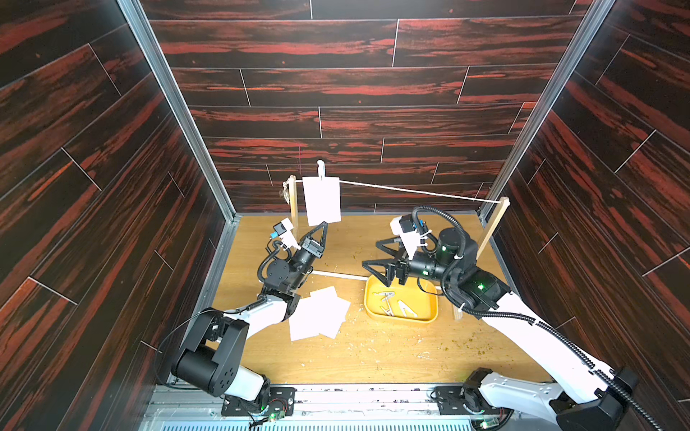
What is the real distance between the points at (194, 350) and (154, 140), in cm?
65.4
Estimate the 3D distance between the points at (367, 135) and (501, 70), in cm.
43.7
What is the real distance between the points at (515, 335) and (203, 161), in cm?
109.7
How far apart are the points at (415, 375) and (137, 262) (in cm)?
86.1
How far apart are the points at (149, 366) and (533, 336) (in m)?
0.940
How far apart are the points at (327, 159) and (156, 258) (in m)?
0.656
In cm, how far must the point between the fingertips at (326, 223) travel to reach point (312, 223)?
4.0
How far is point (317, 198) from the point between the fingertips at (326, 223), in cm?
8.0
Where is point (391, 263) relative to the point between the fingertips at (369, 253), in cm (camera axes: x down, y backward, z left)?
1.6, 9.2, -3.7
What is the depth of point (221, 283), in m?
1.007
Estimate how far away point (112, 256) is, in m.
0.632
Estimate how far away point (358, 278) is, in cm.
100.6
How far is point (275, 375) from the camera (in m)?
0.814
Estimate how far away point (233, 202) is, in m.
1.206
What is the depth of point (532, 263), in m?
0.932
